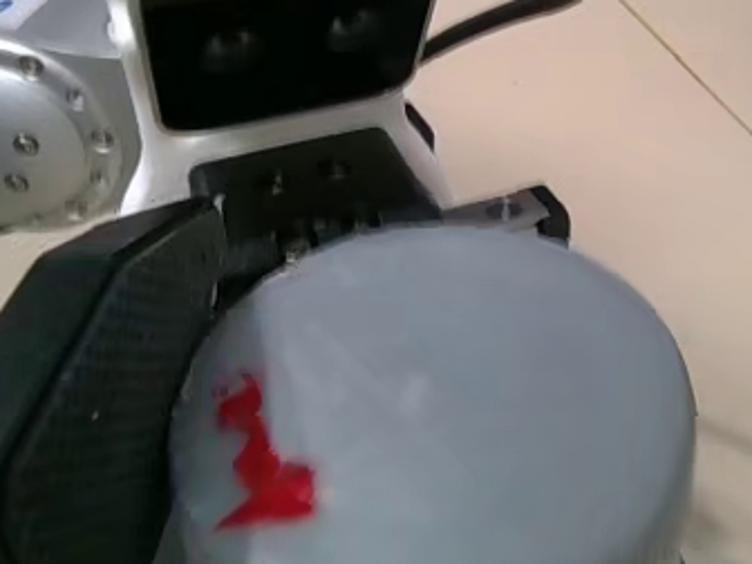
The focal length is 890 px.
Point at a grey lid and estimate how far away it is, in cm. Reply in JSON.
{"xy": [480, 390], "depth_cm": 7.8}
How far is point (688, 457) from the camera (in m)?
0.076
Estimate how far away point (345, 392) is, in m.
0.079
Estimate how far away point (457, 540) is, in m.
0.067
